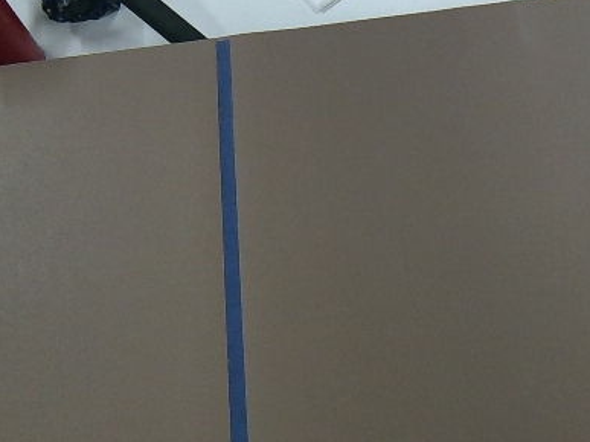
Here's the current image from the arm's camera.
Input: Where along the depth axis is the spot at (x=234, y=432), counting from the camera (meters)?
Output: 0.406 meters
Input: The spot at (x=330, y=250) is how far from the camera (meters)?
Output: 0.443 meters
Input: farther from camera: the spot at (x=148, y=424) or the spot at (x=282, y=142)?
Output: The spot at (x=282, y=142)
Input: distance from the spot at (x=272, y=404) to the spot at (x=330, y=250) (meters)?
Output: 0.101 meters
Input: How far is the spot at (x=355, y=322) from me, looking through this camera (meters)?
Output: 0.423 meters
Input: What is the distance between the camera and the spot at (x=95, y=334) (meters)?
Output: 0.440 meters
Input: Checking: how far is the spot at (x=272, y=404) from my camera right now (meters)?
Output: 0.409 meters
